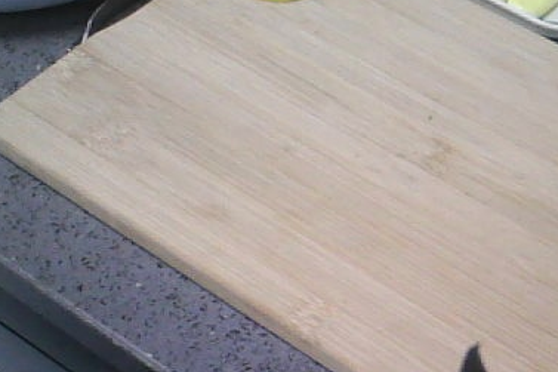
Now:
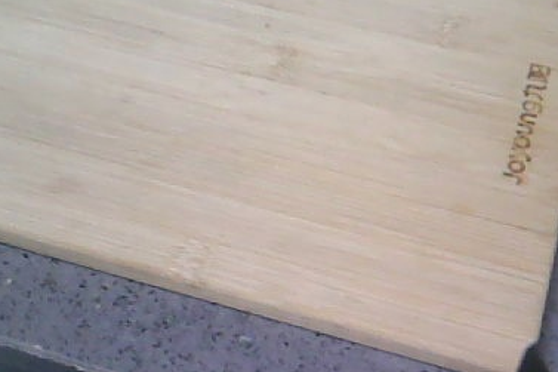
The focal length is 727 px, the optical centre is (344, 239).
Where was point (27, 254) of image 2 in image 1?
[161, 264]
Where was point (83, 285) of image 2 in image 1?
[203, 309]
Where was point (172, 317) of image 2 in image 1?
[276, 365]
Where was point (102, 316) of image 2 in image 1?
[213, 344]
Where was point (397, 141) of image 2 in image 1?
[528, 261]
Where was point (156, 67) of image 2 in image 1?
[320, 127]
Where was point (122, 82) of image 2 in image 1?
[287, 132]
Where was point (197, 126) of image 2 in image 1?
[345, 193]
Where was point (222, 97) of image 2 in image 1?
[374, 172]
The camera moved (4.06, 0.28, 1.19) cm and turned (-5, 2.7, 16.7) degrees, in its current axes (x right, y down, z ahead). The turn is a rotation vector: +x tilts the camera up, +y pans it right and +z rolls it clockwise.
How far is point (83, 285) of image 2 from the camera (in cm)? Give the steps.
In image 1: (203, 309)
Lens distortion: small
Corrected for the turn = (203, 309) rotated by (5, -2.7, -16.7) degrees = (186, 289)
Parallax in x = 186 - 83 = 103 px
Pixels from centre = 186 - 344 = -158 px
Depth = (focal length × move right - pixels from centre × move ahead) / parallax = (727 × 4.06 - (-158) × 1.19) / 103 = (2951.62 - (-188.02)) / 103 = 3139.64 / 103 = 30.5 cm
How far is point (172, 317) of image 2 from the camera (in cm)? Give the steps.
In image 1: (276, 365)
Lens distortion: small
Corrected for the turn = (276, 365) rotated by (5, -2.7, -16.7) degrees = (273, 321)
Parallax in x = 273 - 172 = 101 px
Pixels from centre = 273 - 344 = -71 px
Depth = (focal length × move right - pixels from centre × move ahead) / parallax = (727 × 4.06 - (-71) × 1.19) / 101 = (2951.62 - (-84.49)) / 101 = 3036.11 / 101 = 30.1 cm
